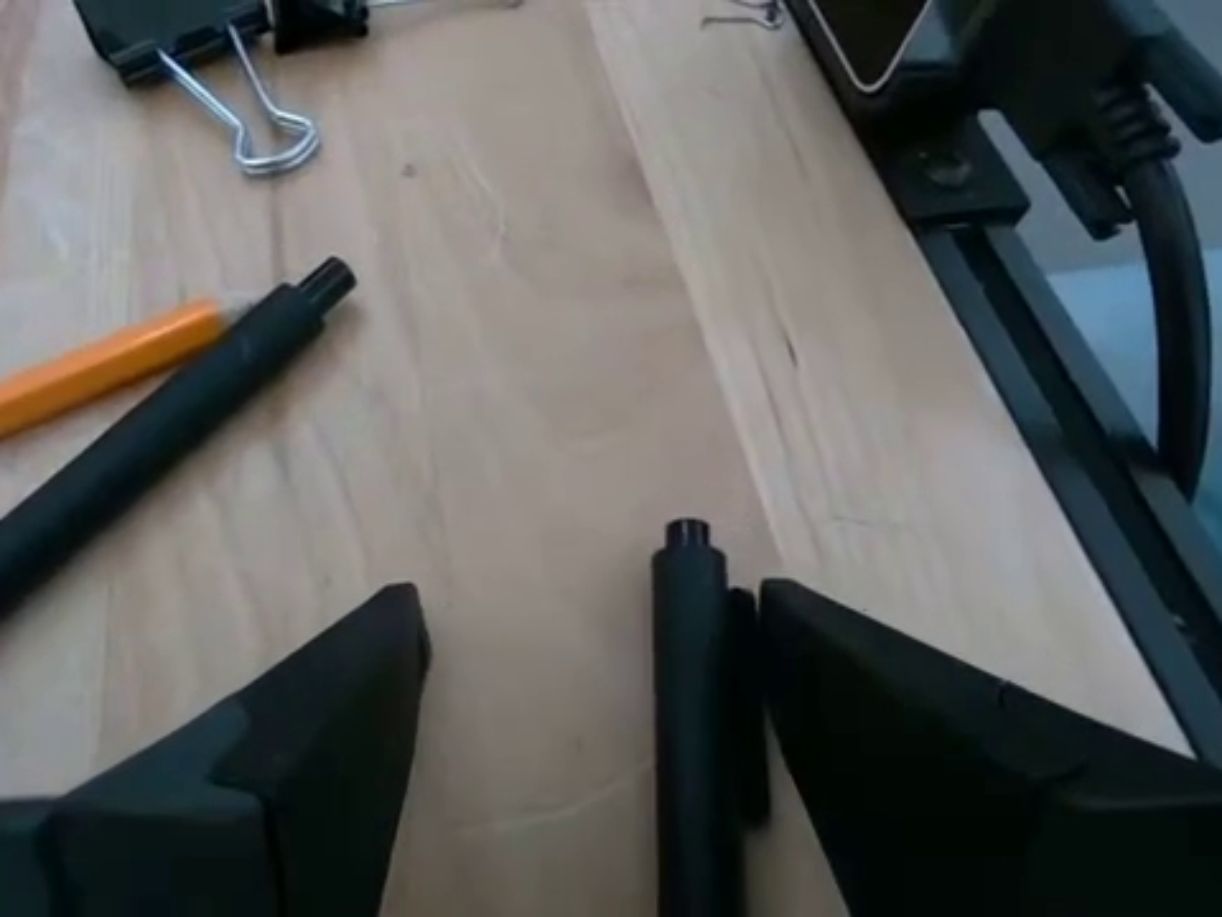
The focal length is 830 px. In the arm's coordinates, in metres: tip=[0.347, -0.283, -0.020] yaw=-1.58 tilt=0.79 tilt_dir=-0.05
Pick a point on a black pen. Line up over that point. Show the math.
Black pen: at (696, 739)
Spot straight below the gripper: (579, 610)
Error right in the image ≈ 0.009 m
Error up in the image ≈ -0.019 m
Image right, in the arm's axes = (cos(yaw), sin(yaw)) = (cos(-1.58), sin(-1.58)) = (-0.009, -1.000)
Image up, in the arm's axes = (-sin(yaw), cos(yaw)) = (1.000, -0.009)
Move = error right × image right + error up × image up = 0.009 × (-0.009, -1.000) + (-0.019) × (1.000, -0.009) = (-0.019, -0.009) m
Target = tip + move = (0.347, -0.283) + (-0.019, -0.009) = (0.328, -0.292) m
Length of the move = √((-0.019)² + (-0.009)²) = 0.021 m
Lined up to begin with (within 0.02 m)? 0.021 ≥ 0.02, so no
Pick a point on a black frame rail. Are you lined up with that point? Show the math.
Black frame rail: at (1057, 334)
Spot straight below the gripper: (579, 610)
Error right in the image ≈ 0.064 m
Error up in the image ≈ 0.033 m
Image right, in the arm's axes = (cos(yaw), sin(yaw)) = (cos(-1.58), sin(-1.58)) = (-0.009, -1.000)
Image up, in the arm's axes = (-sin(yaw), cos(yaw)) = (1.000, -0.009)
Move = error right × image right + error up × image up = 0.064 × (-0.009, -1.000) + 0.033 × (1.000, -0.009) = (0.032, -0.064) m
Target = tip + move = (0.347, -0.283) + (0.032, -0.064) = (0.379, -0.347) m
Length of the move = √(0.032² + (-0.064)²) = 0.072 m
Lined up (within 0.02 m)? 0.072 ≥ 0.02, so no
